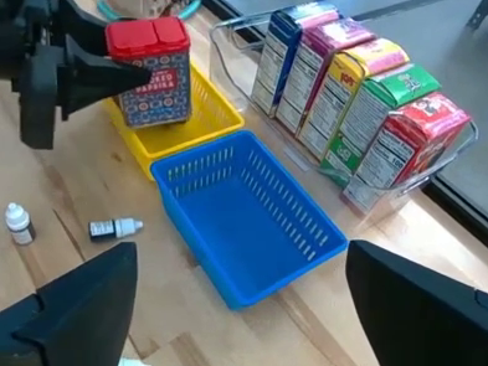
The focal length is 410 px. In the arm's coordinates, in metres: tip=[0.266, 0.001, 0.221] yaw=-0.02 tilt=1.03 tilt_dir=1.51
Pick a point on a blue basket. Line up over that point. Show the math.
Blue basket: at (246, 221)
Spot straight below the gripper: below the image
Error right in the image ≈ 0.037 m
Error up in the image ≈ 0.176 m
Image right, in the arm's axes = (cos(yaw), sin(yaw)) = (cos(-0.02), sin(-0.02)) = (1.000, -0.020)
Image up, in the arm's axes = (-sin(yaw), cos(yaw)) = (0.020, 1.000)
Move = error right × image right + error up × image up = 0.037 × (1.000, -0.020) + 0.176 × (0.020, 1.000) = (0.041, 0.175) m
Target = tip + move = (0.266, 0.001) + (0.041, 0.175) = (0.307, 0.176) m
Distance to move = √(0.041² + 0.175²) = 0.180 m
Lined up to begin with (within 0.02 m)? 0.180 ≥ 0.02, so no
